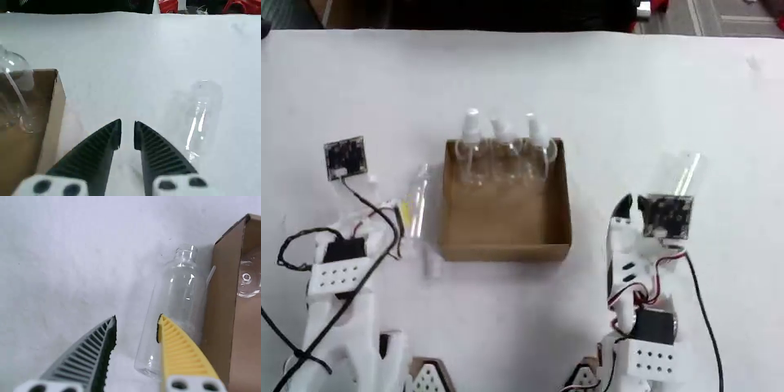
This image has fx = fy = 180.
### Report the point-to-point distance between the spot at pixel (66, 45) and the cardboard box located at (53, 114).
(1) 0.29 m (2) 0.19 m
(2) 0.19 m

### What is the depth value of the spot at pixel (42, 139)?
(1) 0.63 m (2) 0.36 m (3) 0.21 m (4) 0.12 m
(3) 0.21 m

### how far is the spot at pixel (16, 156) from the spot at pixel (241, 25) in real life
(1) 0.87 m (2) 0.50 m
(2) 0.50 m

### Tell me the distance between the spot at pixel (243, 158) and the spot at pixel (71, 144).
(1) 0.32 m (2) 0.50 m (3) 0.20 m
(3) 0.20 m

### checking depth order, the cardboard box located at (53, 114) or the spot at pixel (241, 25) nearer the camera?
(1) the spot at pixel (241, 25) (2) the cardboard box located at (53, 114)
(2) the cardboard box located at (53, 114)

### Give me the depth of the spot at pixel (16, 156).
(1) 0.19 m (2) 0.43 m (3) 0.29 m (4) 0.64 m
(1) 0.19 m

### Length of the straight line joining the spot at pixel (42, 139) and the spot at pixel (212, 163)?
(1) 0.34 m (2) 0.19 m
(2) 0.19 m

### What's the distance to the spot at pixel (71, 144) from the camera position?
(1) 0.21 m (2) 0.10 m
(1) 0.21 m

